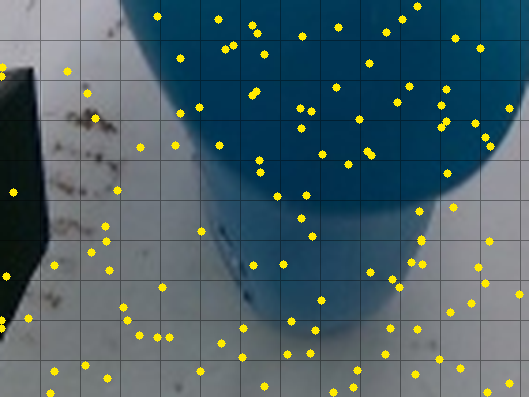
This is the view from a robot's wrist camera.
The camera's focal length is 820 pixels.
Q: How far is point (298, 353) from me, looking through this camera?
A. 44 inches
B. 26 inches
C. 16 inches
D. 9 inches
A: D
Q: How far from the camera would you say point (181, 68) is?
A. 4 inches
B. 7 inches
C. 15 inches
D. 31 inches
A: A
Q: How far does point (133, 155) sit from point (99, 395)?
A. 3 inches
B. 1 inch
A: A
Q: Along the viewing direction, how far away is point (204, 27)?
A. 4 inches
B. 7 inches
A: A
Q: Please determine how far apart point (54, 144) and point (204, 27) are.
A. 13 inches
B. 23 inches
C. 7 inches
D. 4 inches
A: C
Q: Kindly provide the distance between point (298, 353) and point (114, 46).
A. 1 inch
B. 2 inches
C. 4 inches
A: C
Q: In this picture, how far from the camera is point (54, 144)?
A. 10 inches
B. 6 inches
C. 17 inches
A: A
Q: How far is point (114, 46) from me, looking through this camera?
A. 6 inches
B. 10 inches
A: B
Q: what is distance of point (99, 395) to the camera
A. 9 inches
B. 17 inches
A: A
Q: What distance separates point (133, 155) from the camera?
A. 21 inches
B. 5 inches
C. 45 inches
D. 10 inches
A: D
